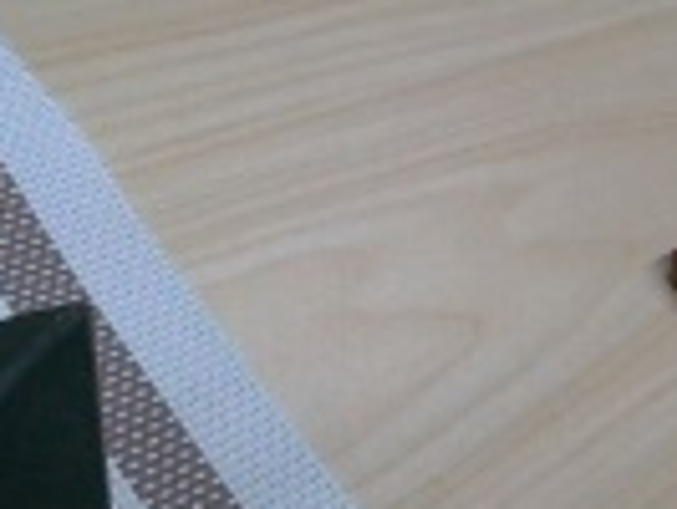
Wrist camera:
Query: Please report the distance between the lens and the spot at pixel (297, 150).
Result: Roughly 21.1 cm from the viewpoint.
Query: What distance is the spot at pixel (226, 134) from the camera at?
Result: 20.9 cm.
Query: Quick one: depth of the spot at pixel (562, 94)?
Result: Around 24.2 cm.
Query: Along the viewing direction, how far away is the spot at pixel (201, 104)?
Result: Somewhere near 21.2 cm.
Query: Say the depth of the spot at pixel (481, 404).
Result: 18.3 cm.
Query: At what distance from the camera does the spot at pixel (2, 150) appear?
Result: The camera is 19.4 cm from the spot at pixel (2, 150).
